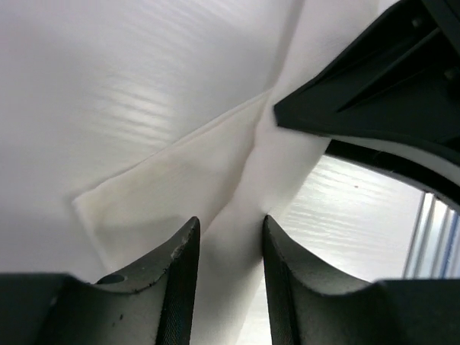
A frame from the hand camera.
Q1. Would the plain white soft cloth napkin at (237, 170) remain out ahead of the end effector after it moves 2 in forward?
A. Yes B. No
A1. B.

